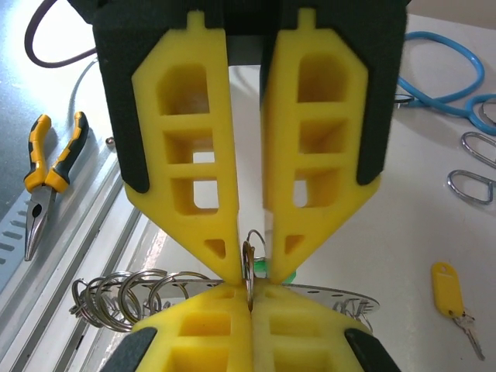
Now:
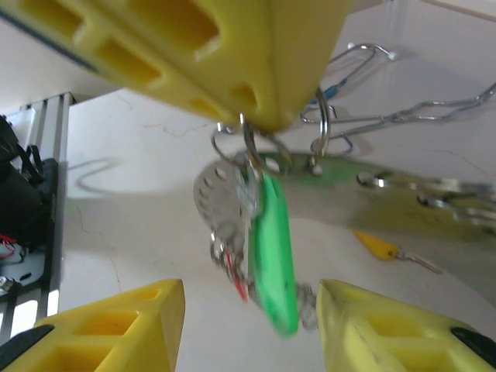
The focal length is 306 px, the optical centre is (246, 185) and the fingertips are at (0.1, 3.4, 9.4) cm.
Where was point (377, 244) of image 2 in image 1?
[447, 292]
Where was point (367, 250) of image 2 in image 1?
[432, 294]
